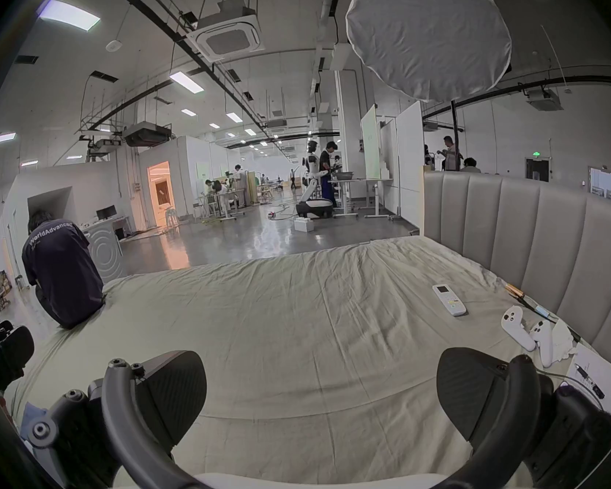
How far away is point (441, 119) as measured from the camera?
6.671m

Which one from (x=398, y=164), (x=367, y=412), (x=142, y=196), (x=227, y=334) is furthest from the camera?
(x=142, y=196)

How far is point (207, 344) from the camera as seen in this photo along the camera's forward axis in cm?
45.1

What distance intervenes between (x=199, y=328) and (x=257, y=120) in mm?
8039

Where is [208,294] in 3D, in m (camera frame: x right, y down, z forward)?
(-0.361, 0.181, 0.703)

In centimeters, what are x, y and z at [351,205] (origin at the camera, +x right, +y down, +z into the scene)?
(109.2, -92.6, 481.1)

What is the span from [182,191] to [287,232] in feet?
16.666

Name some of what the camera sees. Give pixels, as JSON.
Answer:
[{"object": "grey padded headboard", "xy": [540, 243]}, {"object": "paper sheet", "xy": [597, 378]}]

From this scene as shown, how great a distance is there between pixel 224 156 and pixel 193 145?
1218 mm

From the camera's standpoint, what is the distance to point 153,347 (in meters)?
0.428

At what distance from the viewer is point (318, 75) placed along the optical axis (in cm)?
520.9

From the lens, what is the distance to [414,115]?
83.98 inches

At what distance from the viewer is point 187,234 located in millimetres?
4584

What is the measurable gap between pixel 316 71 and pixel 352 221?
5194 millimetres

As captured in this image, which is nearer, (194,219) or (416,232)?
(416,232)

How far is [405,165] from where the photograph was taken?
2.800 m

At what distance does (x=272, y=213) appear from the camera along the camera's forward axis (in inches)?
195.19

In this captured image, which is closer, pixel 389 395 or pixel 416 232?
pixel 389 395
